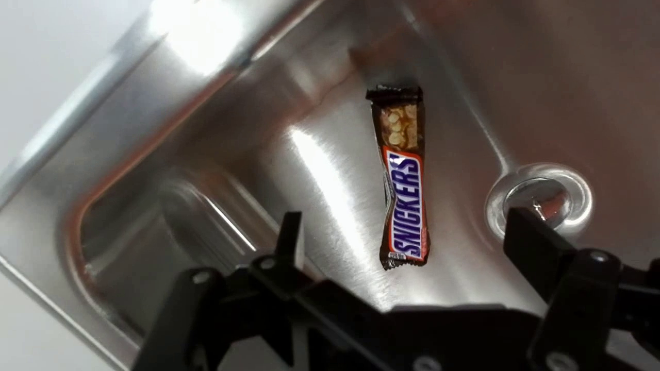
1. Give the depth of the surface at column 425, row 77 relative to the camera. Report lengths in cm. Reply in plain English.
From the lens, the surface at column 425, row 77 is about 23.7 cm away.
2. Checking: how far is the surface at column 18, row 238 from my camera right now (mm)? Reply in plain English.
Looking through the camera, the surface at column 18, row 238 is about 185 mm away.
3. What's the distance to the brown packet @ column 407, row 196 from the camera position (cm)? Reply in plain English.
In this image, the depth of the brown packet @ column 407, row 196 is roughly 24.3 cm.
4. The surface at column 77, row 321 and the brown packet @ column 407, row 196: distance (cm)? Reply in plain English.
Straight-line distance, the surface at column 77, row 321 to the brown packet @ column 407, row 196: 20.2 cm.
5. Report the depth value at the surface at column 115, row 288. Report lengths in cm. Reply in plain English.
From the lens, the surface at column 115, row 288 is about 21.0 cm away.
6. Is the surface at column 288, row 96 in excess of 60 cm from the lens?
no
